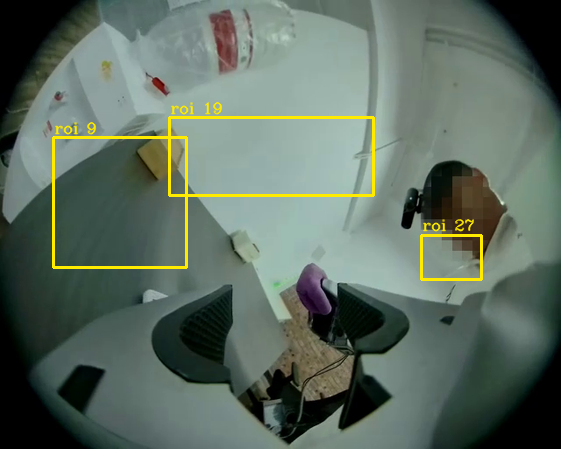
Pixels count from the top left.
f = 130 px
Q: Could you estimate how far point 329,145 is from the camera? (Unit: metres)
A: 0.842
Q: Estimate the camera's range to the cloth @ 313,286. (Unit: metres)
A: 0.235
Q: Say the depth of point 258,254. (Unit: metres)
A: 0.944
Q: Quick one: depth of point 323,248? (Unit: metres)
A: 1.894
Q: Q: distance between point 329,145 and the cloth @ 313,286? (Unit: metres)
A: 0.947
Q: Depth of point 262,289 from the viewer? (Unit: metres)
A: 1.035
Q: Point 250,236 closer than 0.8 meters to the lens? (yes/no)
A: No.
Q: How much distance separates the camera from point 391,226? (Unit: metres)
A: 2.120
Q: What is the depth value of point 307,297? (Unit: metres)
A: 0.242
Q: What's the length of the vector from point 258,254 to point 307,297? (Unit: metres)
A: 0.745
